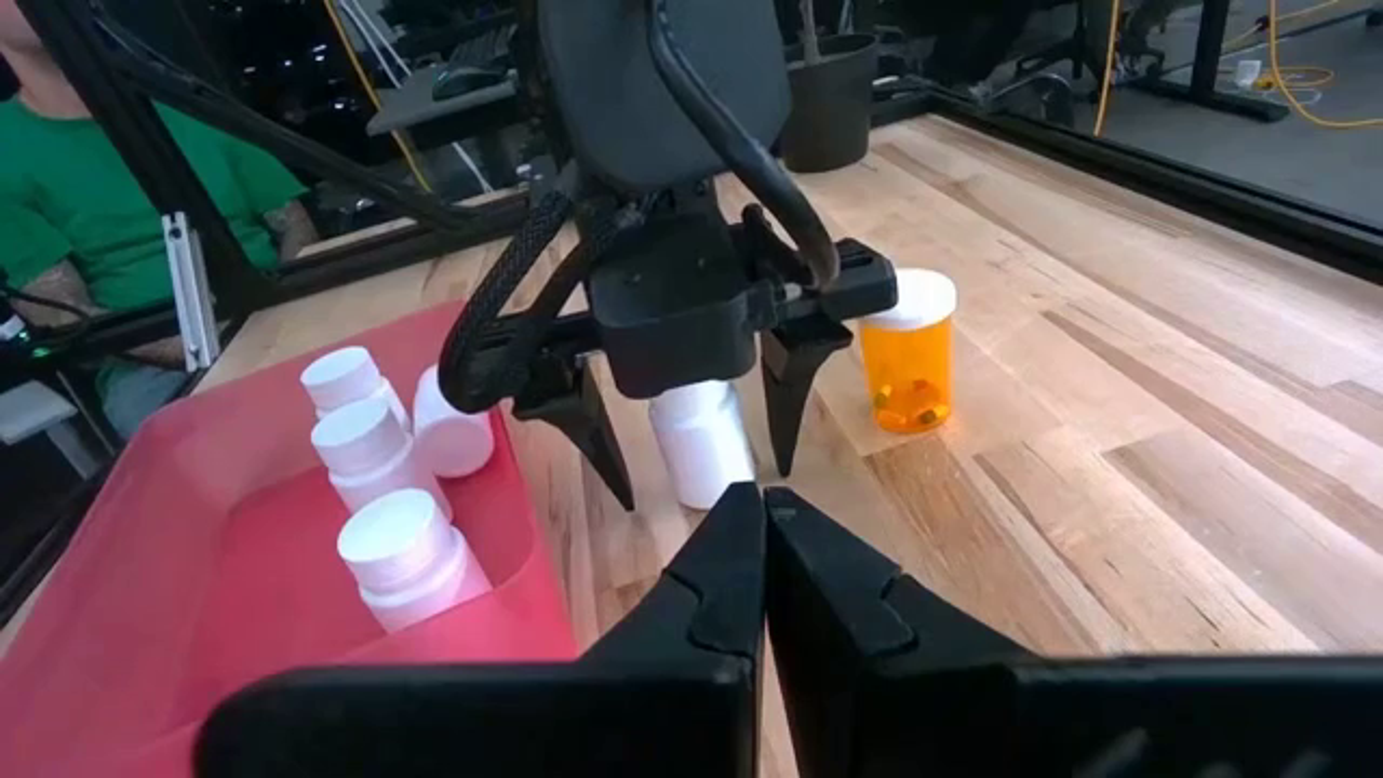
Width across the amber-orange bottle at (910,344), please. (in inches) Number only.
1.6
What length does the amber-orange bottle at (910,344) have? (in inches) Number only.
3.0
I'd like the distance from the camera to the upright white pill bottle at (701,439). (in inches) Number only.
11.7
